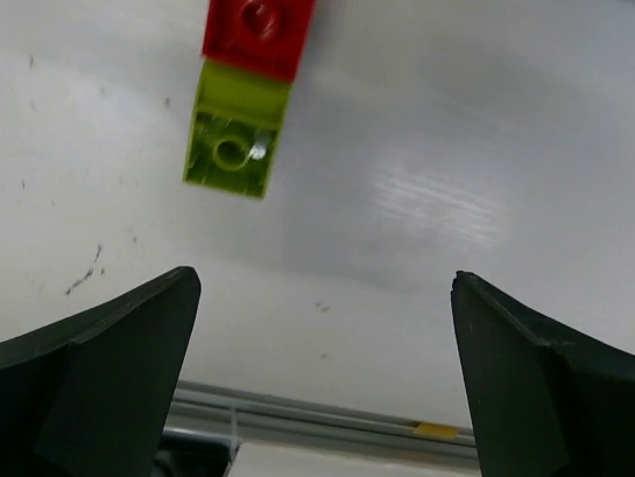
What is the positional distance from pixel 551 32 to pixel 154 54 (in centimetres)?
15.9

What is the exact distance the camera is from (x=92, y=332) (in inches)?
3.70

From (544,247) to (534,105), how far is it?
0.08m

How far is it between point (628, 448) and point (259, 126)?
14.4cm

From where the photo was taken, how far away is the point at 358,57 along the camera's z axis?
182 millimetres

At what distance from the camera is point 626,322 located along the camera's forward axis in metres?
0.27

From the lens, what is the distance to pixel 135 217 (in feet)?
0.73

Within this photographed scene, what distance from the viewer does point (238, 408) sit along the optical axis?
30.9 cm

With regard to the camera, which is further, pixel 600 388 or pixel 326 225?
pixel 326 225

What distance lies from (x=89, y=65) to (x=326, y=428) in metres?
0.27

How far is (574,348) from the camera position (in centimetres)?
8.1

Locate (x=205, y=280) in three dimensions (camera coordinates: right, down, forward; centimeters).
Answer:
(-5.9, 2.2, 24.5)

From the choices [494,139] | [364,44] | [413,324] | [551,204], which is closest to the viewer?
[364,44]

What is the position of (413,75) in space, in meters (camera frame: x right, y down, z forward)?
(0.040, -0.068, 0.187)

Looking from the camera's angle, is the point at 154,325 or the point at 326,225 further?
the point at 326,225

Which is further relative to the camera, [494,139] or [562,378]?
[494,139]

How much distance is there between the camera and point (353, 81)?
0.615ft

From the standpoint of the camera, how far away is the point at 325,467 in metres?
0.34

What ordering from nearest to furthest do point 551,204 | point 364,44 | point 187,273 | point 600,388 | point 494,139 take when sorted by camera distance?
point 600,388
point 187,273
point 364,44
point 494,139
point 551,204

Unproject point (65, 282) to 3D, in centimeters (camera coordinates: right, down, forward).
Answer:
(-13.1, 2.3, 24.3)

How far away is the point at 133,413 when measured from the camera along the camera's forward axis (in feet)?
0.36

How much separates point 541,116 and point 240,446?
0.28m

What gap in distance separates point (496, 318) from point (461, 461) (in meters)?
0.30
